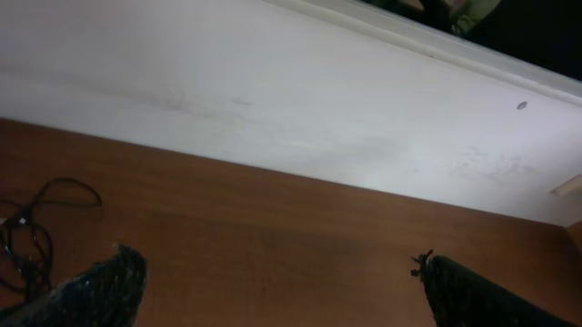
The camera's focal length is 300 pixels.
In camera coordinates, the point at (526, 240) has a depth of 33.4in.
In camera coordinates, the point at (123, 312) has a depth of 3.2in.
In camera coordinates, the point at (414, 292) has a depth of 24.2in.
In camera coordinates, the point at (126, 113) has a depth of 22.7in.
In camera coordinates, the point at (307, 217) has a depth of 25.8in.
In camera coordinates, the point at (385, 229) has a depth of 27.8in.
